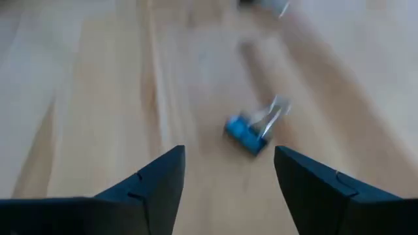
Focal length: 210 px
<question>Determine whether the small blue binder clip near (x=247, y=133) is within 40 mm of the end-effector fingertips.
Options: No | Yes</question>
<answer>No</answer>
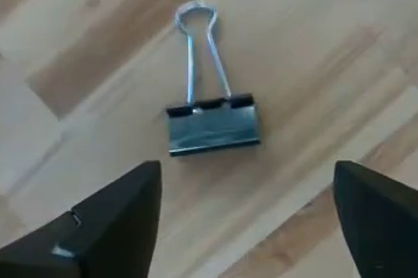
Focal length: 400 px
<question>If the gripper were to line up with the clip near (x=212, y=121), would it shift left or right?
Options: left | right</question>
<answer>left</answer>
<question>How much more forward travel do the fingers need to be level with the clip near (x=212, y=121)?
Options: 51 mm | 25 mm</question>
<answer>51 mm</answer>
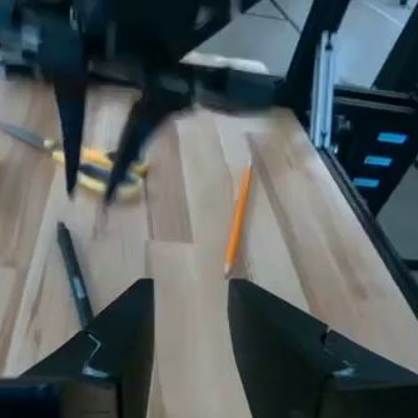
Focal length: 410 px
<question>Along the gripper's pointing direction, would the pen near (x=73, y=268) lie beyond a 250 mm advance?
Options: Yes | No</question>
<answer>No</answer>
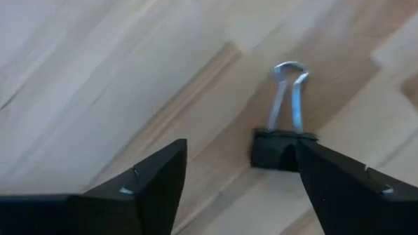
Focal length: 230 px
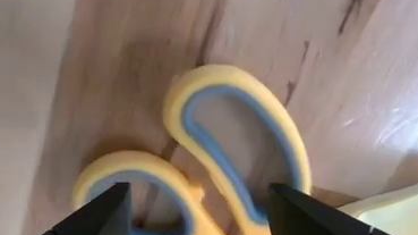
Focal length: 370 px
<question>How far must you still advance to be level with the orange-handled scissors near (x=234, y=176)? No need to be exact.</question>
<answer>22 mm</answer>
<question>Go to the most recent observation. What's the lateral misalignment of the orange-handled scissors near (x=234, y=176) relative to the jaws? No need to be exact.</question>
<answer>right 12 mm</answer>
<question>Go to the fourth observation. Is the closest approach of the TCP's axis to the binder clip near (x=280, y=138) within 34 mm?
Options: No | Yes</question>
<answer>Yes</answer>
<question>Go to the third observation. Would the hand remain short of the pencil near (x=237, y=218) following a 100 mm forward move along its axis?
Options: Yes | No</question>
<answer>Yes</answer>
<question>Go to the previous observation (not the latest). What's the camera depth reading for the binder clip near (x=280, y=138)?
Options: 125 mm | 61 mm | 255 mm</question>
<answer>125 mm</answer>
